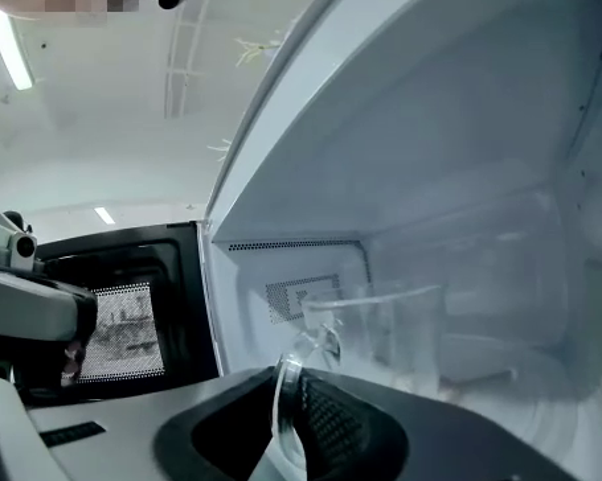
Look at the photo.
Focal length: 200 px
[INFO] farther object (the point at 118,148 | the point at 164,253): The point at 118,148.
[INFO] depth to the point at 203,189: 8 feet.
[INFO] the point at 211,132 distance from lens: 8 feet.
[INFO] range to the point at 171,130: 7 feet.
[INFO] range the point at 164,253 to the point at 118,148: 10 feet.
